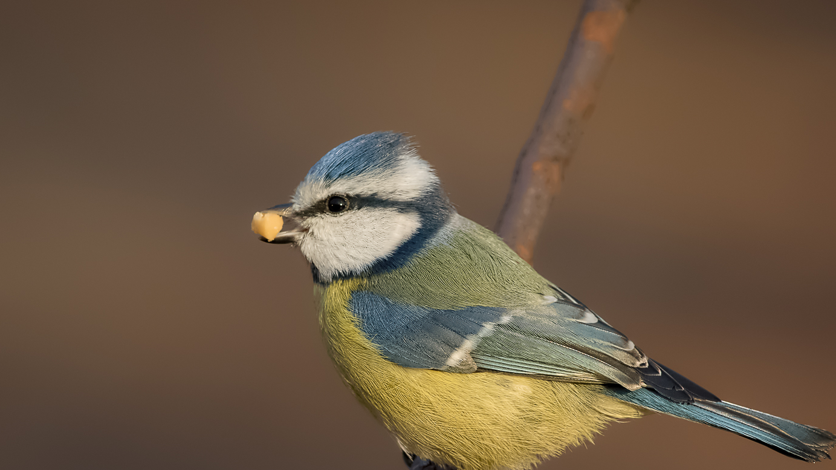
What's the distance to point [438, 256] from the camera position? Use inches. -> The depth is 7.7 in.
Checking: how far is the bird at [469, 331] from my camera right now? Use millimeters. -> Somewhere near 187 mm.
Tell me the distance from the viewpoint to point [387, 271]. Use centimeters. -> Maybe 19.7 cm.
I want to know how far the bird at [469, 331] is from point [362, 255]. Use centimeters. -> I'd say 2.7 cm.
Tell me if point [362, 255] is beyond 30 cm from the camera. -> no
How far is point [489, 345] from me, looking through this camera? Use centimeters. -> That's 18.5 cm.
